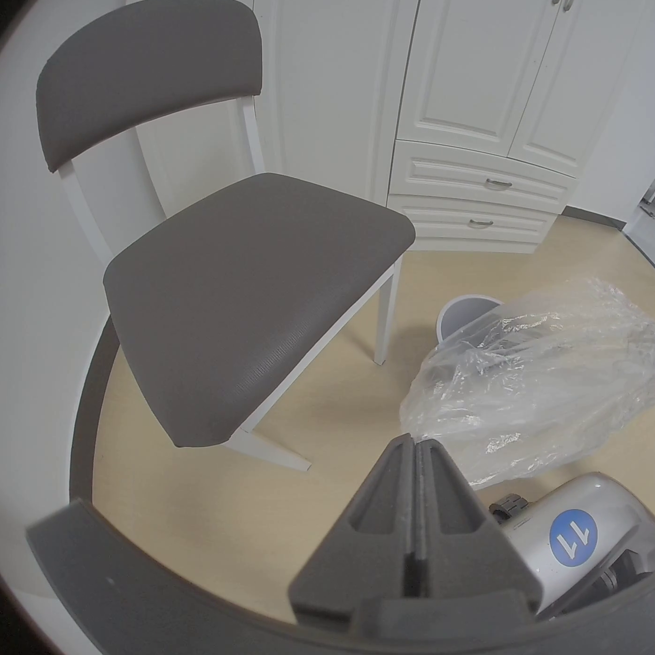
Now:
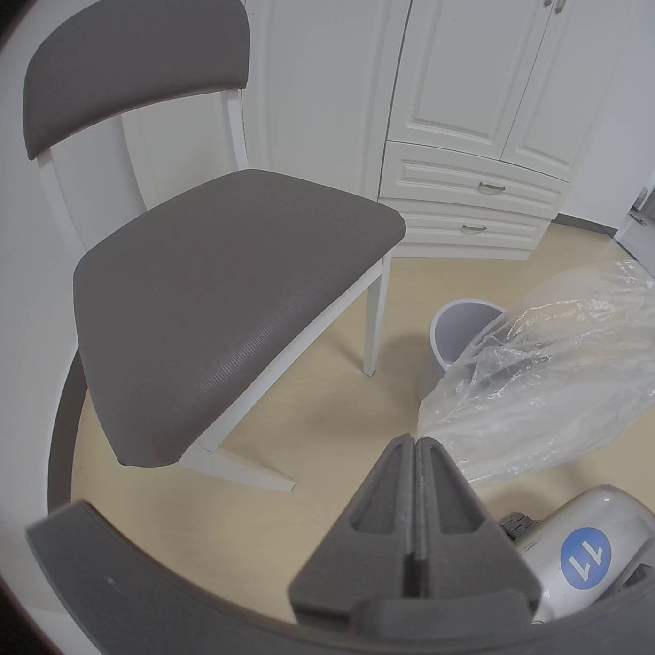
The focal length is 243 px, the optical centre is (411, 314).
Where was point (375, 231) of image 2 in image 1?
[388, 238]
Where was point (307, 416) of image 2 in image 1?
[322, 402]
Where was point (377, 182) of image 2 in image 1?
[386, 179]
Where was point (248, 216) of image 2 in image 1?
[272, 224]
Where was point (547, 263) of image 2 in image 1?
[553, 257]
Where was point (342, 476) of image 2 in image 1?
[354, 457]
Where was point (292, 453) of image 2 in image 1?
[308, 436]
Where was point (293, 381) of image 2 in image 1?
[309, 370]
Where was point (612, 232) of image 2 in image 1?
[621, 225]
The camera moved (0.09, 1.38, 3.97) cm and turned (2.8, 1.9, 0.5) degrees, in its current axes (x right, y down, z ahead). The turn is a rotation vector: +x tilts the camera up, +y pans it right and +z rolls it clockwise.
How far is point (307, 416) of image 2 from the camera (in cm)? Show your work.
In image 1: (322, 402)
Lens distortion: too large to triangulate
Depth ≈ 51.7 cm
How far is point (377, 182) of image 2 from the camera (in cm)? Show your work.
In image 1: (386, 179)
Lens distortion: too large to triangulate
Depth ≈ 69.9 cm
